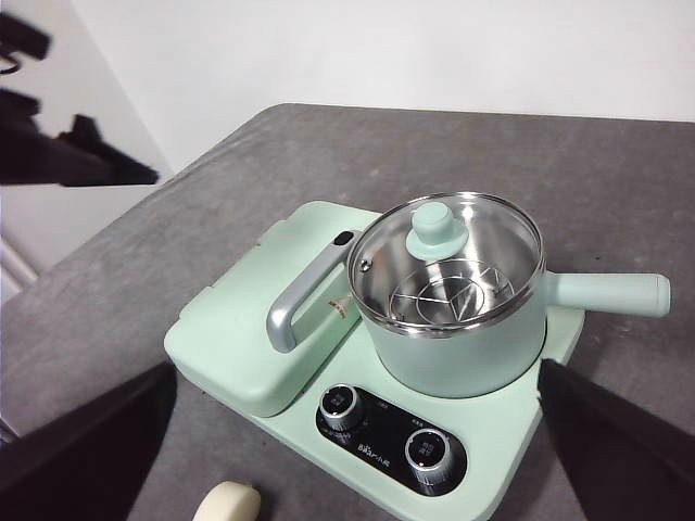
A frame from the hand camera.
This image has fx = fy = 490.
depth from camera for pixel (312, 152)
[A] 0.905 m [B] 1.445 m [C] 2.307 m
[A] 0.905 m
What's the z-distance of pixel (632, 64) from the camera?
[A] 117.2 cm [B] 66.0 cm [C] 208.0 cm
[B] 66.0 cm
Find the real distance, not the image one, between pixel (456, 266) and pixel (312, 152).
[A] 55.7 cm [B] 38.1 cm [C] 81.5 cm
[A] 55.7 cm
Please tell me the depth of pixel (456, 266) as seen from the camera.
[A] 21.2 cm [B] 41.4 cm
[B] 41.4 cm
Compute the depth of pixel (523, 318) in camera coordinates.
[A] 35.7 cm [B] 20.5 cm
[A] 35.7 cm
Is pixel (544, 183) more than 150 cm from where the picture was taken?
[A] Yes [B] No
[B] No
